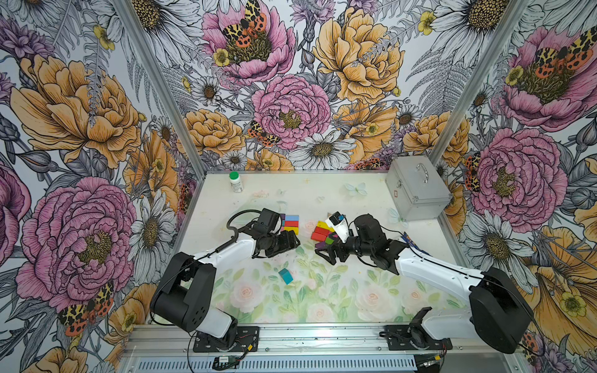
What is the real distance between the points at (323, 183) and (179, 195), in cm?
67.8
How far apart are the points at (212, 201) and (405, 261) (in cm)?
87.9
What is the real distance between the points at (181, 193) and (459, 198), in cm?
124.6
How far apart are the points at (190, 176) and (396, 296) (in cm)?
106.0
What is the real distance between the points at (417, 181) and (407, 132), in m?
0.26
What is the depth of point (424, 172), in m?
0.96
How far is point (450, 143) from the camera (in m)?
1.10
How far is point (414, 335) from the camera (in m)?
0.67
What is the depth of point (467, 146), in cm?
97.1
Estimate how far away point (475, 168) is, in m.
0.93
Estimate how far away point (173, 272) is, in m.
0.46
